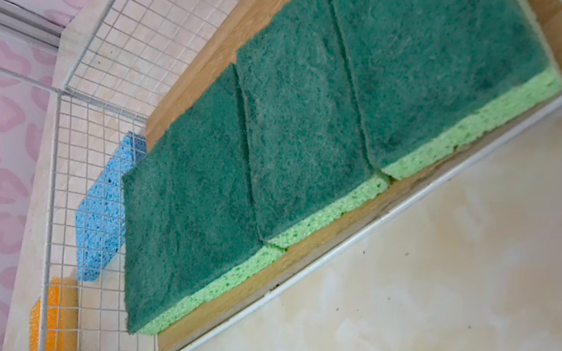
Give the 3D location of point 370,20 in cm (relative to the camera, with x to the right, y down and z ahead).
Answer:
(3.9, -6.2, 19.8)

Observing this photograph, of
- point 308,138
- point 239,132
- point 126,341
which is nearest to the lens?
point 308,138

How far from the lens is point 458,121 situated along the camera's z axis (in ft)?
0.528

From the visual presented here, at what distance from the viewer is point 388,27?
0.623ft

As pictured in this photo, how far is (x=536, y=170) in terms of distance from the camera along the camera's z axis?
0.544 feet

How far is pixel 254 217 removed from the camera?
0.760 feet

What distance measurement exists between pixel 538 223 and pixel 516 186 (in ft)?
0.051

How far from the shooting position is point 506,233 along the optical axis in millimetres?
169

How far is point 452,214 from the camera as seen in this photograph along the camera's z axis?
0.615 feet

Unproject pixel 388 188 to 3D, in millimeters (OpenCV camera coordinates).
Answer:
(46, 6, 195)

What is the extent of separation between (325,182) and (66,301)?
1.207 ft

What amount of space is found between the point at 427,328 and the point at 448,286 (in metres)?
0.019

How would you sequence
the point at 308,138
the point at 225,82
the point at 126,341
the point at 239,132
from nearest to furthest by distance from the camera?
1. the point at 308,138
2. the point at 239,132
3. the point at 225,82
4. the point at 126,341

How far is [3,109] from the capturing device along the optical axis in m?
0.762

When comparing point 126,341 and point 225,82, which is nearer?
point 225,82

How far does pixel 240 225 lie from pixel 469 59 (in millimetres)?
132

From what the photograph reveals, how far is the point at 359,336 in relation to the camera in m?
0.209

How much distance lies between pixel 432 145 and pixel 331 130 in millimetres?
49

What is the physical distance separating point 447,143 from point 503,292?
5.6 cm

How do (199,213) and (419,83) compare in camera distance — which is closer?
(419,83)

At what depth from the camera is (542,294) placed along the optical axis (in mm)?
155

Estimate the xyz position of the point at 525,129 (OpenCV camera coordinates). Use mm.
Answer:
(94, -16, 172)

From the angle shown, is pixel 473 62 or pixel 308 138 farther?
pixel 308 138
